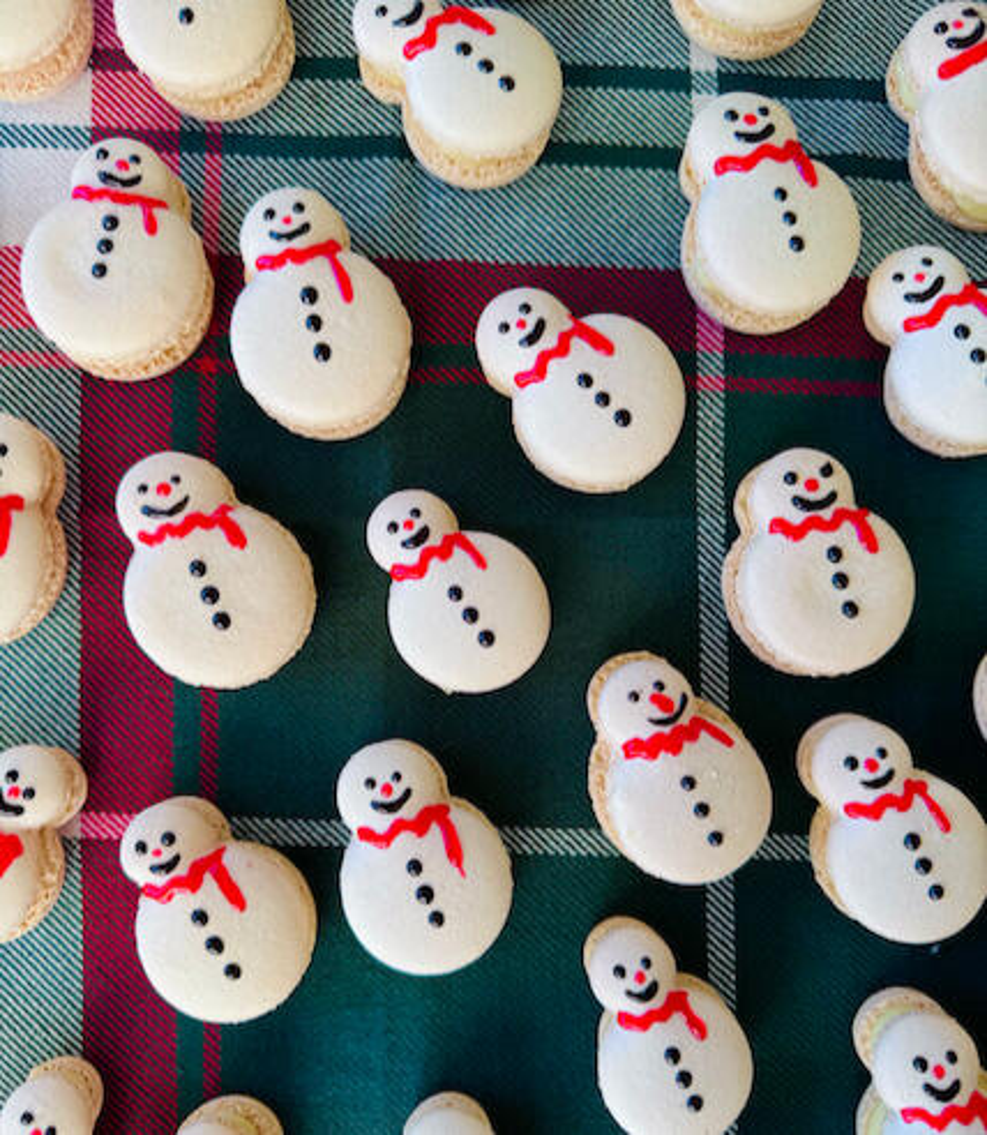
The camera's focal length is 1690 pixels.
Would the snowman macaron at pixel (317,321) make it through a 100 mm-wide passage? yes
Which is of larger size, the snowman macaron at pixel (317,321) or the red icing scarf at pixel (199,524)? The snowman macaron, at its longest.
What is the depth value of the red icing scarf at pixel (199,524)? Depth: 392 mm.
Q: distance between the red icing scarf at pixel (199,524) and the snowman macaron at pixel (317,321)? About 54 mm apart.
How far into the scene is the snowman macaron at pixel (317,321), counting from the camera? That's 393 mm.
